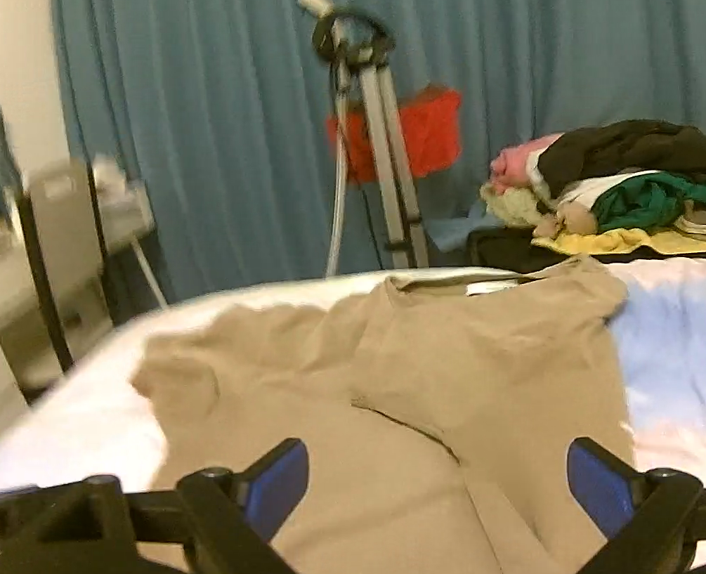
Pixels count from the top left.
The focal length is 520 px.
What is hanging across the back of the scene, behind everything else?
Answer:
A blue curtain
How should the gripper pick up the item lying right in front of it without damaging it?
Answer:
Pinch a fold gently and lift slowly
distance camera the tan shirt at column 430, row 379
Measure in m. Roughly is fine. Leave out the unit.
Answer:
0.4
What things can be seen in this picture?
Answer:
Tan shirt, bed, pile of clothes, curtain, metal stand, red item, chair, desk, gripper fingers
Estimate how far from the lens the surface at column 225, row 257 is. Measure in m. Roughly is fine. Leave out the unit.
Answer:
1.8
